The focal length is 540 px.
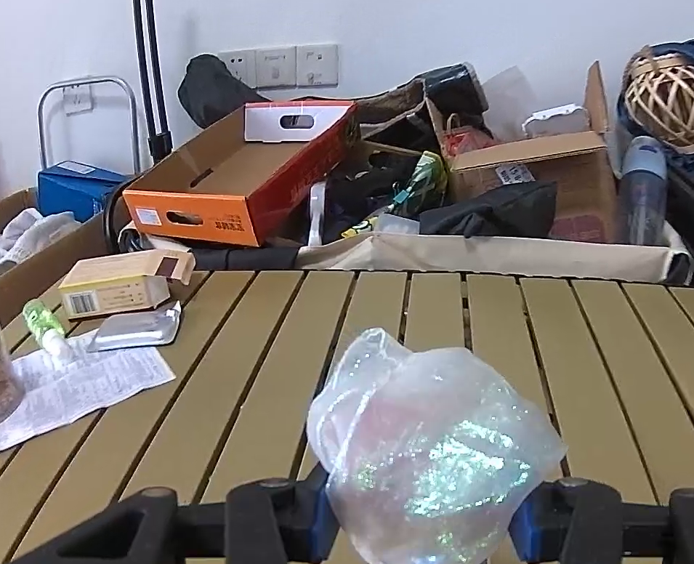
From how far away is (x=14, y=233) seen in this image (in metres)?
0.97

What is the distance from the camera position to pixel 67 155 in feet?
4.04

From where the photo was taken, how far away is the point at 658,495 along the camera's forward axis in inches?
11.50

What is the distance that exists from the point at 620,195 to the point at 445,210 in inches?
10.84

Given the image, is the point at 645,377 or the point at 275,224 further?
the point at 275,224

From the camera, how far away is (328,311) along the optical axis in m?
0.55

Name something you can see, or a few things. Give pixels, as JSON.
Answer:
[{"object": "crumpled clear plastic bag", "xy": [429, 458]}]

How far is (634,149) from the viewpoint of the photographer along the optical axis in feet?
2.34

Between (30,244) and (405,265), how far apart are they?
2.270 feet

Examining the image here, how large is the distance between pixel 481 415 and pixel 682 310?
0.51 metres

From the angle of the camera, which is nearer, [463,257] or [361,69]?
[463,257]

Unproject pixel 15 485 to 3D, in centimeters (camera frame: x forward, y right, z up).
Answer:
(34.0, -26.2, -14.6)

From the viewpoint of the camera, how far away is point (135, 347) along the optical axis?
50.9 cm

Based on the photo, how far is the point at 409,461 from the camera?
0.11 metres

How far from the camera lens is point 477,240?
629 mm

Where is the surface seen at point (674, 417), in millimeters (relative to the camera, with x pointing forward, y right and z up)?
(359, 254, -104)

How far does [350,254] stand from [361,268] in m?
0.03

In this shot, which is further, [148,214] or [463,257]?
[148,214]
